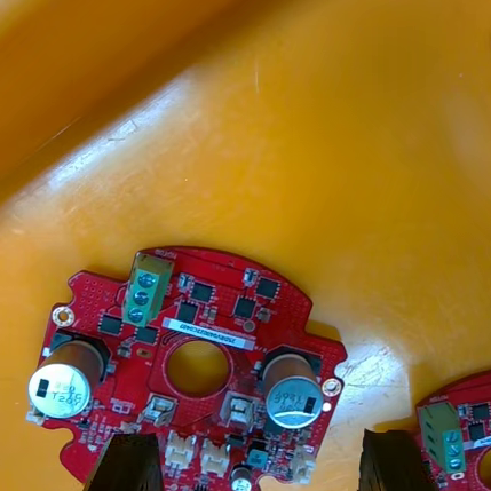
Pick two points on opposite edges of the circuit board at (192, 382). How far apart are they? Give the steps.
Real span ≈ 9.1 cm
Edge pixels: (47, 328), (325, 432)
Apparent span = √((325 − 47)² + (432 − 328)²) = 297 px
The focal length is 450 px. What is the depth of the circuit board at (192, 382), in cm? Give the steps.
Distance = focal length × real span / apparent span = 450 × 9.1 / 297 = 13.8 cm
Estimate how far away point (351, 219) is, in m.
0.130
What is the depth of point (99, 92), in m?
0.118
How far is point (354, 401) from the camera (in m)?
0.151
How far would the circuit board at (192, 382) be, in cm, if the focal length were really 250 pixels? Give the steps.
Distance = focal length × real span / apparent span = 250 × 9.1 / 297 = 7.7 cm
